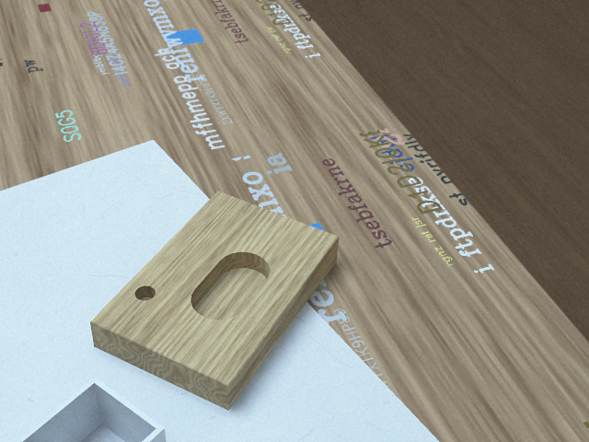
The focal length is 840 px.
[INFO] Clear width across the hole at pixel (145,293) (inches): 0.4
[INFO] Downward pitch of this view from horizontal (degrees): 41
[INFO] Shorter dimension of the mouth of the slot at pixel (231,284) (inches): 1.1
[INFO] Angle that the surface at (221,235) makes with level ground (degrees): 0
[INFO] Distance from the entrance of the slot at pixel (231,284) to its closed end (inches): 0.5
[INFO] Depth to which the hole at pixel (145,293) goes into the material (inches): 0.3
